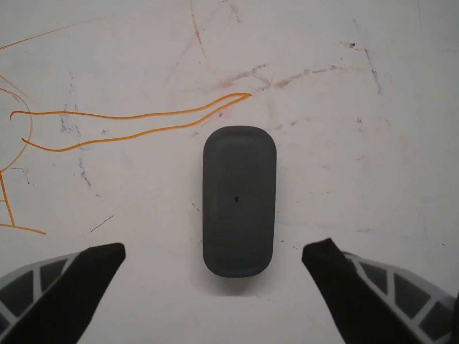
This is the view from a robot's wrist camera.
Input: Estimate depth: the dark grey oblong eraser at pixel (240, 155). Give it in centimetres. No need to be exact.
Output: In camera coordinates, the dark grey oblong eraser at pixel (240, 155) has a depth of 22 cm.
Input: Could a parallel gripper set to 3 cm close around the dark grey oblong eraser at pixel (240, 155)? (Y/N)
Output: N
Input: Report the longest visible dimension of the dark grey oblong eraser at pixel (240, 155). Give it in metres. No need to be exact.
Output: Based on the photo, the length of the dark grey oblong eraser at pixel (240, 155) is estimated at 0.13 m.
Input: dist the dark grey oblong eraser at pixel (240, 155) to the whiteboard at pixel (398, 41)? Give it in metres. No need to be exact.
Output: The direct distance between the dark grey oblong eraser at pixel (240, 155) and the whiteboard at pixel (398, 41) works out to 0.19 m.
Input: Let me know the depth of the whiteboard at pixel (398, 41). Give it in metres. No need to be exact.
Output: From the viewpoint of this photo, the whiteboard at pixel (398, 41) is 0.24 m away.
